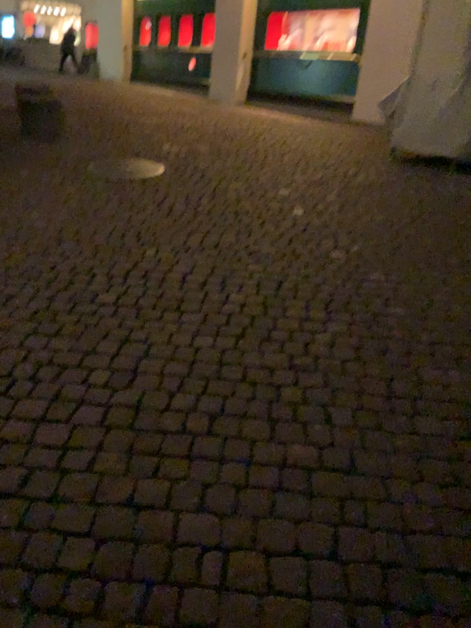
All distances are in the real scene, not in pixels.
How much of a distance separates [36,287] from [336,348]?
63.4 inches

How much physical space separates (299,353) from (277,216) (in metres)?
1.86

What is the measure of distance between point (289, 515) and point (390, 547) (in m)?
0.29

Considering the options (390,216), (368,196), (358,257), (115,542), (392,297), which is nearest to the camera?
(115,542)

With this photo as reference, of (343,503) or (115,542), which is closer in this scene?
(115,542)

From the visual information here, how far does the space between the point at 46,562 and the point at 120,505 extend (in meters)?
0.24

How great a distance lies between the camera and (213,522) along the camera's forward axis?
1.49 metres

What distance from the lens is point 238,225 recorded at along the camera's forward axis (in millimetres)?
3758

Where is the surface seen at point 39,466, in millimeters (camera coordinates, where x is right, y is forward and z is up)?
(-620, 1665, -505)

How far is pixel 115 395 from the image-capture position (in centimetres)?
199

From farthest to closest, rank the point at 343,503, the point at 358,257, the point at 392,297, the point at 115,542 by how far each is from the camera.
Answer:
the point at 358,257 → the point at 392,297 → the point at 343,503 → the point at 115,542

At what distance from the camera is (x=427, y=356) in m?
2.31

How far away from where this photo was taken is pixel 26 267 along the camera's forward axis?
3.06 m

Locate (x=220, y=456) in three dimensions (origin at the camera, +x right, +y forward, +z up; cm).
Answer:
(-5, 173, -49)

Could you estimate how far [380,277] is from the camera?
3066 mm

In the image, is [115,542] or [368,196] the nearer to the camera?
[115,542]

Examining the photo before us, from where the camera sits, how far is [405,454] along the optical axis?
178 centimetres

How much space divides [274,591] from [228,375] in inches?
37.7

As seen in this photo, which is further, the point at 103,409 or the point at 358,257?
the point at 358,257

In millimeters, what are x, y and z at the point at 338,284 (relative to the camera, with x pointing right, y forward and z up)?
(586, 2957, 127)

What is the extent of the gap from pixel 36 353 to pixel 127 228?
5.35ft

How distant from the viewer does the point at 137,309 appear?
102 inches

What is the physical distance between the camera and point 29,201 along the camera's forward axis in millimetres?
3922
